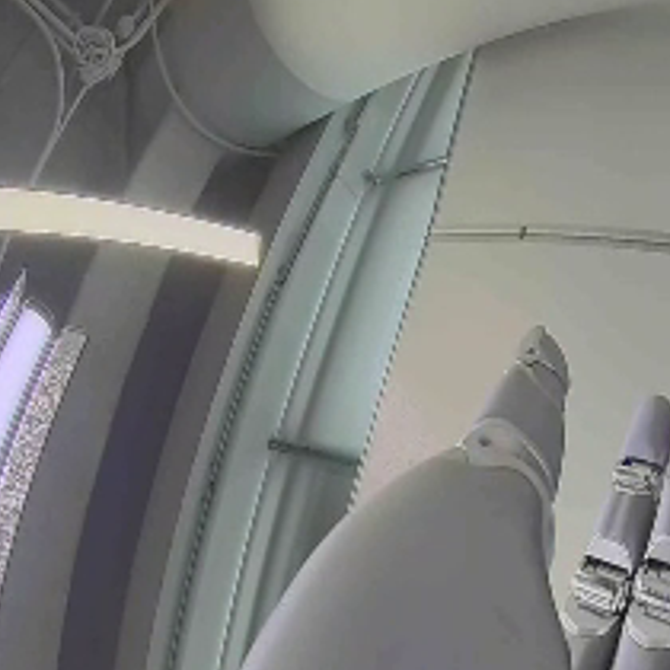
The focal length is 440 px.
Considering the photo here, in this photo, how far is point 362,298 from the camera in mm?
2034

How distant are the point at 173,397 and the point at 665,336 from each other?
1.63m

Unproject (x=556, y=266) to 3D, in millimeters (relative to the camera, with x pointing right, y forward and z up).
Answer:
(495, 926, 148)

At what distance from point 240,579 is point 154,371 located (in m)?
0.77

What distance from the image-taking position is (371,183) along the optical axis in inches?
90.13

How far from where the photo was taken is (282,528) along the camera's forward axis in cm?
181.4

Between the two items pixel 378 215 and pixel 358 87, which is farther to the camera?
pixel 378 215

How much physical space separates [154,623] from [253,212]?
130.9cm

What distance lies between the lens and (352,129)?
7.095ft

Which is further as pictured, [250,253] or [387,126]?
[387,126]

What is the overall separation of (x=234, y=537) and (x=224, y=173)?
3.858 feet

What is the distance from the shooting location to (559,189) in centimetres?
98.6

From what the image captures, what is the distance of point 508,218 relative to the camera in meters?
1.07

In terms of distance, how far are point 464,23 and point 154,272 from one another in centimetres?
122.2

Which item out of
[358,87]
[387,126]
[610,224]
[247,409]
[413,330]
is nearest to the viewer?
[610,224]

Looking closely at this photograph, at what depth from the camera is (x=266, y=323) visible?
1902 mm

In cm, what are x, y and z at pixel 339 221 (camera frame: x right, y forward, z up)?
(0.9, 218.1, 44.0)

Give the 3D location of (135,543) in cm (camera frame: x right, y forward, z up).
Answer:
(-80.0, 156.7, -56.6)

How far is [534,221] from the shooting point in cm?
100.8

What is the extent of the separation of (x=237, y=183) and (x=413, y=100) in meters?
1.05

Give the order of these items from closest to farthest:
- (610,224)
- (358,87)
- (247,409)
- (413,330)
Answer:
(610,224)
(413,330)
(358,87)
(247,409)

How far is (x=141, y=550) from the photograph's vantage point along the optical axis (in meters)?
1.56

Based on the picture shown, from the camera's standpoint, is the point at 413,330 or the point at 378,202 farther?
the point at 378,202
